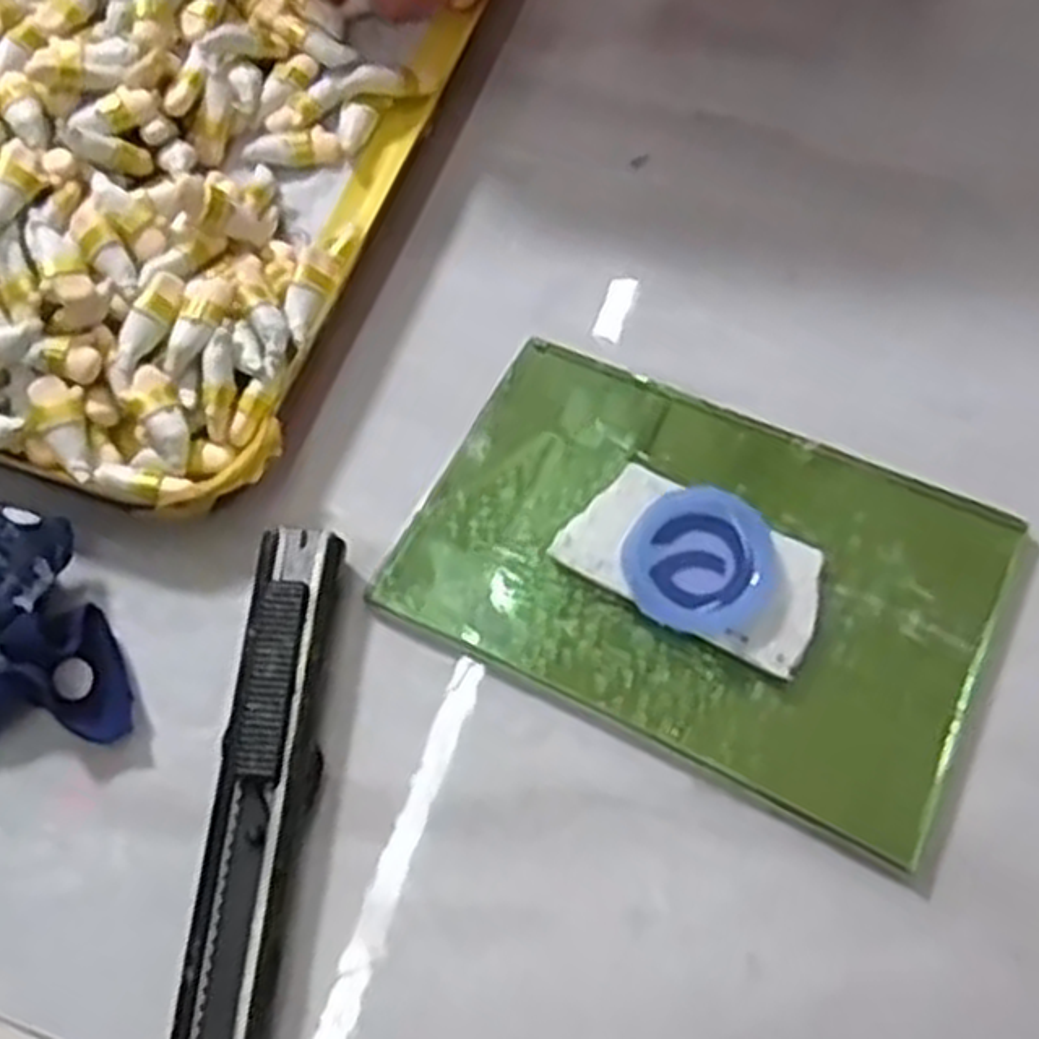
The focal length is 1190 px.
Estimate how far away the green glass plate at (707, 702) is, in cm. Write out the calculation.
Edges: (453, 452), (967, 707)
Real size ≈ 10.6 cm
Size in the image = √((967 − 453)² + (707 − 452)²) = 574 px
Depth = focal length × real size / size in the image = 1190 × 10.6 / 574 = 22.0 cm
